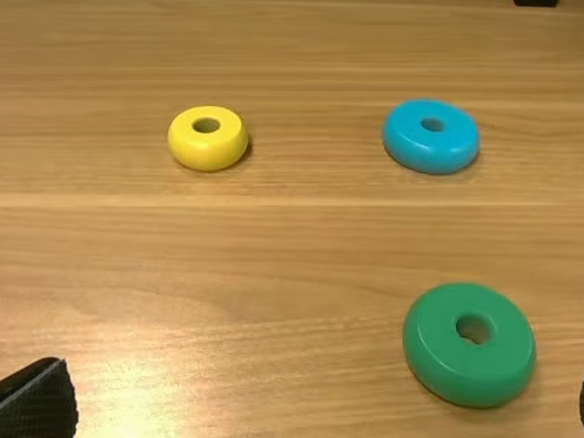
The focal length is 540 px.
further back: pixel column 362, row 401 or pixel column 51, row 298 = Pixel column 51, row 298.
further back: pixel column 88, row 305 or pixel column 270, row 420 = Pixel column 88, row 305.
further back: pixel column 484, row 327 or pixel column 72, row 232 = Pixel column 72, row 232.
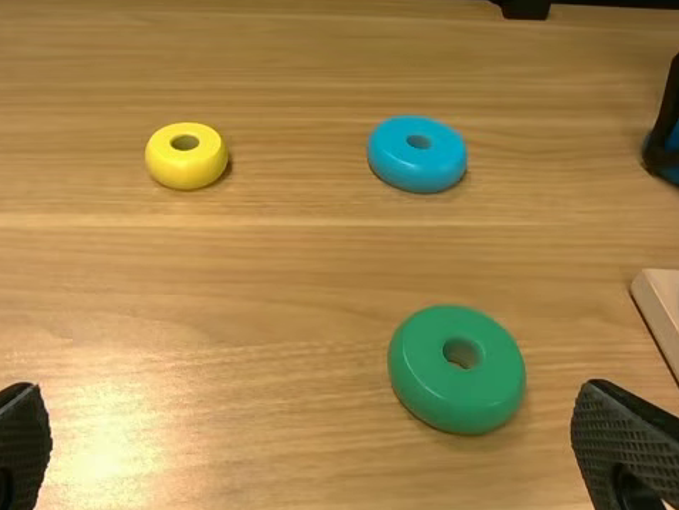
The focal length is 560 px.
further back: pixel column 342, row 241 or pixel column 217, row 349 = Pixel column 342, row 241.
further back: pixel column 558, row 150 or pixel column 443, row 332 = Pixel column 558, row 150.
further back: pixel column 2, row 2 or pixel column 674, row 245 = Pixel column 2, row 2.
